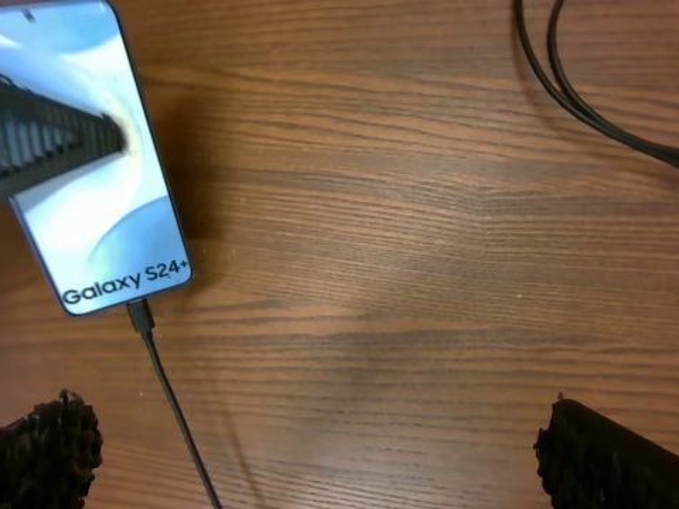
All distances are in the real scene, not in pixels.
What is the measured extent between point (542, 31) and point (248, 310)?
10.85 inches

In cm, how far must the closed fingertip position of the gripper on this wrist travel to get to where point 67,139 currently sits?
19.7

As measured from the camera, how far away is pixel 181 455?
331 mm

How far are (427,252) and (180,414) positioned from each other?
208 millimetres

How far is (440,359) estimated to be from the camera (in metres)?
0.310

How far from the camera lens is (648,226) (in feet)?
0.971

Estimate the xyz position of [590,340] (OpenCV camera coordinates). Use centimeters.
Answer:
(16.2, 5.5, 29.9)

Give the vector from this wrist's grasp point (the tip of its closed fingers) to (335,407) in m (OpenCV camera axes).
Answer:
(0.000, 0.072, 0.223)

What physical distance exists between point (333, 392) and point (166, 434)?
0.129m

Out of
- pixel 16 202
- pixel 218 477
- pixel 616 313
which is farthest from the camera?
pixel 218 477

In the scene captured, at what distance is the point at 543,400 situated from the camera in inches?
11.87

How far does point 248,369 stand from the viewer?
326mm

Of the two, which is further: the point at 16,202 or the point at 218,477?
the point at 218,477

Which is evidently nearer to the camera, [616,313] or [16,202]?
[16,202]

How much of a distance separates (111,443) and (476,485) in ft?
0.867

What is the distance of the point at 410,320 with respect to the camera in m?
0.313

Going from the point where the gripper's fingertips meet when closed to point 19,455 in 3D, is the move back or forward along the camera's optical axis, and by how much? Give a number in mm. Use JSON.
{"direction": "back", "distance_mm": 26}

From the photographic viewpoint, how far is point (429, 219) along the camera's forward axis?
31.3cm

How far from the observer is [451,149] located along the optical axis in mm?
312

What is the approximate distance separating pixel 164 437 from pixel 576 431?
12.51 inches

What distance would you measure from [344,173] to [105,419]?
0.839ft

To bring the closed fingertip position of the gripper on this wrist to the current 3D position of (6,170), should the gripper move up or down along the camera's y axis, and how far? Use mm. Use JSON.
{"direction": "up", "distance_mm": 73}

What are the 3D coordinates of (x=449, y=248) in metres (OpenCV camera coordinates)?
(0.073, -0.004, 0.311)

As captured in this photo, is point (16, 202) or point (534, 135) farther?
point (534, 135)

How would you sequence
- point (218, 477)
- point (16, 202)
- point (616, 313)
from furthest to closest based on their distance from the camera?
point (218, 477), point (616, 313), point (16, 202)

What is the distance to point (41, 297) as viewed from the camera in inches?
13.71

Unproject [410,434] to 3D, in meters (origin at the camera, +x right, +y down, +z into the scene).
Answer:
(0.048, 0.122, 0.311)
